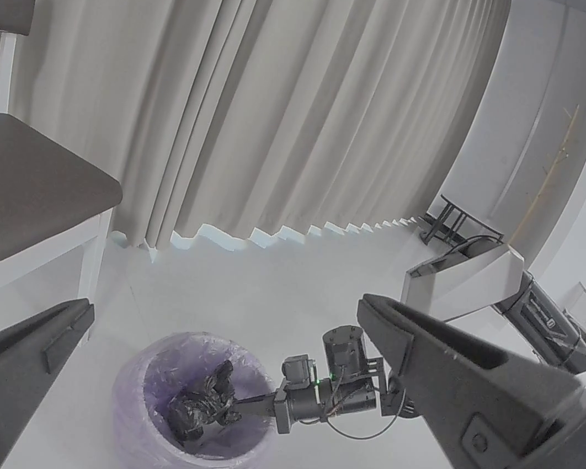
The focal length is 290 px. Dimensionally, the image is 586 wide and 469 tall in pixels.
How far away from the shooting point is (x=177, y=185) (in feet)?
2.667

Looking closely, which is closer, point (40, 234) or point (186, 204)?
point (40, 234)

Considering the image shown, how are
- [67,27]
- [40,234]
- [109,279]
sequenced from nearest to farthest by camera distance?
[40,234]
[67,27]
[109,279]

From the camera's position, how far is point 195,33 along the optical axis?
1.860 feet

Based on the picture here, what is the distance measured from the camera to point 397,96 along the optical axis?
1.475 meters

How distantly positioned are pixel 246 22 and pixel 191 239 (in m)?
0.821

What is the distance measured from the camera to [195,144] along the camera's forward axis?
76.9 cm

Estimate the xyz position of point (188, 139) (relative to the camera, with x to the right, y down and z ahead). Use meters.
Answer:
(-0.291, -0.264, 0.740)

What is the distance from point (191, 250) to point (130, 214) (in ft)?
0.974

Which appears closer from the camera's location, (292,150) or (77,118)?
(77,118)

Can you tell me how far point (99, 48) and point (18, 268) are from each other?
0.549 meters

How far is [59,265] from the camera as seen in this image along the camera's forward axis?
66.0 centimetres

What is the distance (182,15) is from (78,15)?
0.278m

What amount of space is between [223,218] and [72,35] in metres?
0.888

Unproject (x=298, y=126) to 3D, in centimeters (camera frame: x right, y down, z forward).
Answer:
(3.0, -39.4, 101.3)

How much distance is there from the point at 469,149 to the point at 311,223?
238.1 cm

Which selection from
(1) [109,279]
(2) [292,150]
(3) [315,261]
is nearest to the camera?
(1) [109,279]

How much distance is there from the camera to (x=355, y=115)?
1257mm

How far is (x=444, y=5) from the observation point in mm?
1274

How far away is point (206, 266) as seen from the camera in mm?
1025

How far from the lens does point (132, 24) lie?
0.471 meters

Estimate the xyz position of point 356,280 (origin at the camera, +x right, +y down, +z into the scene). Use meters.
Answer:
(0.320, 0.230, 1.487)

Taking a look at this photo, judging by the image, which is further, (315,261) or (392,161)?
(392,161)
